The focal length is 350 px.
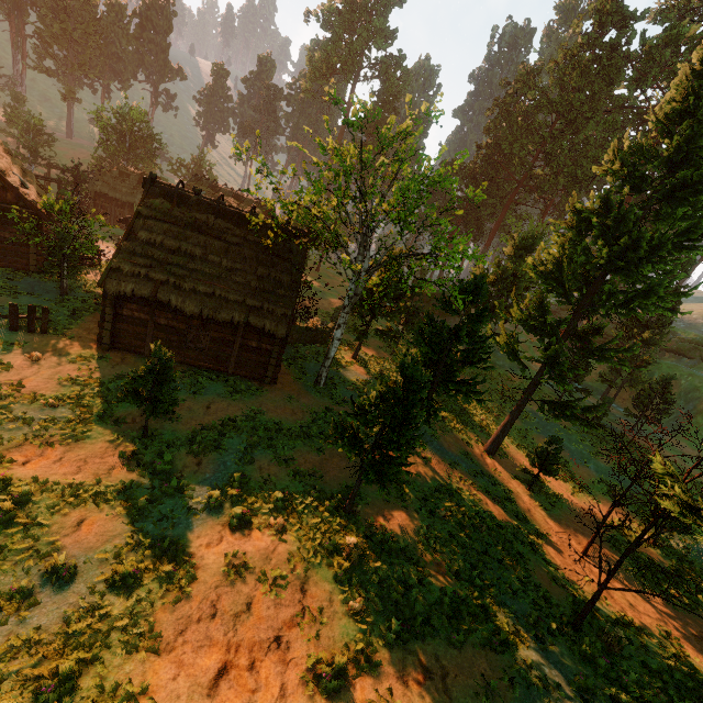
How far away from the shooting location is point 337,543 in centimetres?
1073

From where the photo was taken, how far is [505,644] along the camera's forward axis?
9562 millimetres

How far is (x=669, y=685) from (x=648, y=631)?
363cm

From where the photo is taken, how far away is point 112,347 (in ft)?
55.7

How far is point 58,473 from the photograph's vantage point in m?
10.1

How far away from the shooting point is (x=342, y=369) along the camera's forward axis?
23.9 meters

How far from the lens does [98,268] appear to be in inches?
1003

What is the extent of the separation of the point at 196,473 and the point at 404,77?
73347 mm

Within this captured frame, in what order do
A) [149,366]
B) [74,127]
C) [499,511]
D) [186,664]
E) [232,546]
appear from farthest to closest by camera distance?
1. [74,127]
2. [499,511]
3. [149,366]
4. [232,546]
5. [186,664]

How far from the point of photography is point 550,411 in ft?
66.2

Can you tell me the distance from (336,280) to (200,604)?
4791 cm

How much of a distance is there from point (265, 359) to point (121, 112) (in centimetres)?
4950

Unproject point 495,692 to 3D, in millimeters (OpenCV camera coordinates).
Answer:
(3387, 7997, 8242)

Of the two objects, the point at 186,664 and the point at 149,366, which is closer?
the point at 186,664

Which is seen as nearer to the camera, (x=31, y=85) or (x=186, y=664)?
(x=186, y=664)

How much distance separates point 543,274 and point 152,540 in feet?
65.1

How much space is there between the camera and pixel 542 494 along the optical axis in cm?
2023

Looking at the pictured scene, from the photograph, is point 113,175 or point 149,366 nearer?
point 149,366

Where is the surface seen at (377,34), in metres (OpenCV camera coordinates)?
(4.08, -50.12, 55.59)

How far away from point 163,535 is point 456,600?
8.47 m

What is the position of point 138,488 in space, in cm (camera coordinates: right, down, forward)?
(-642, 413, 1062)

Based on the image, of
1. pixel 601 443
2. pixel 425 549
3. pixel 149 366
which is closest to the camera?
pixel 149 366

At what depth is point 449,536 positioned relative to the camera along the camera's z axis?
1299 centimetres
